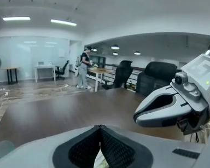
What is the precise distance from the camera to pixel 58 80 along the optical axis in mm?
3761

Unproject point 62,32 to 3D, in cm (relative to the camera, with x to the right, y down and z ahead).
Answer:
(-236.8, -297.4, 393.5)

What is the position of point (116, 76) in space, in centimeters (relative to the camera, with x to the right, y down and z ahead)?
(24.6, -15.5, 180.2)

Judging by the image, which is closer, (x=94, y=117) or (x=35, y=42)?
(x=94, y=117)

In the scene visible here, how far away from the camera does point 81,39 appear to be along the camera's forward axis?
4.720 m

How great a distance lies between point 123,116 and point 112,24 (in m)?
3.817

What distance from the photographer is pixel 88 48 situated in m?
2.865

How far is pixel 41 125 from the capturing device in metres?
0.316

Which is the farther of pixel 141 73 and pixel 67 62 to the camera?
pixel 67 62

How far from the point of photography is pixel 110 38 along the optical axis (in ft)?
11.065

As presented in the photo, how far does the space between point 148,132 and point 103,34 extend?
13.804 ft

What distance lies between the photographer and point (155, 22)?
1964mm

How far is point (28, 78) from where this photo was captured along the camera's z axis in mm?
3417

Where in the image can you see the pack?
(99,163)

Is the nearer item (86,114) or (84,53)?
(86,114)

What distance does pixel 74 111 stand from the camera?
1.589 ft

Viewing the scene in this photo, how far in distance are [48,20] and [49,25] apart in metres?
0.334

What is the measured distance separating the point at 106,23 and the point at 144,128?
13.746ft
